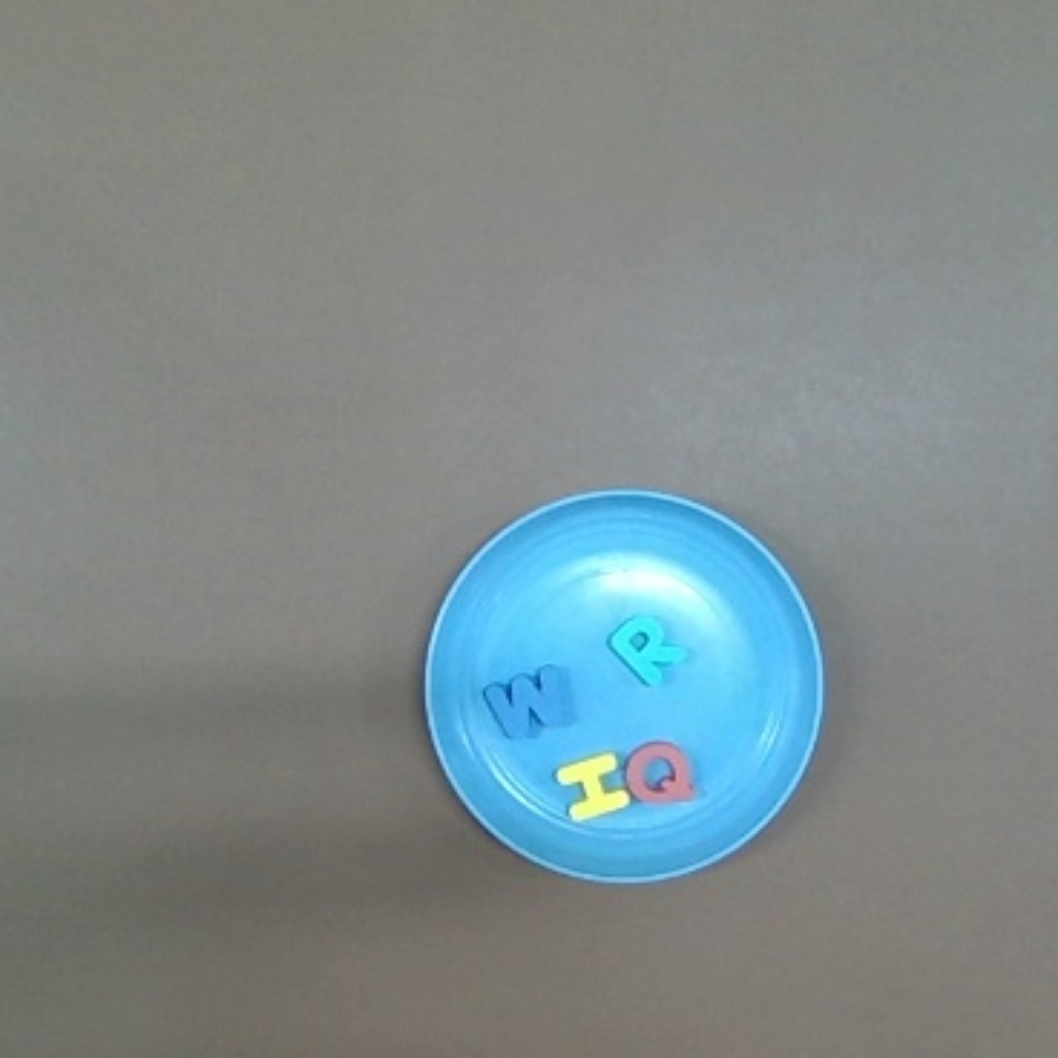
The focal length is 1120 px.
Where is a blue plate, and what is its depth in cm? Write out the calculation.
Location: (625, 685)
Endpoints: (426, 687), (820, 687)
Size in pixels = 820 - 426 = 394 px
Actual size: about 19.6 cm
Depth = focal length * actual size / size in pixels = 1120 * 19.6 / 394 = 55.7 cm
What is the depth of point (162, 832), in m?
0.59
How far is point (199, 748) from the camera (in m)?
0.58
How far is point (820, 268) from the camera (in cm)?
54.5
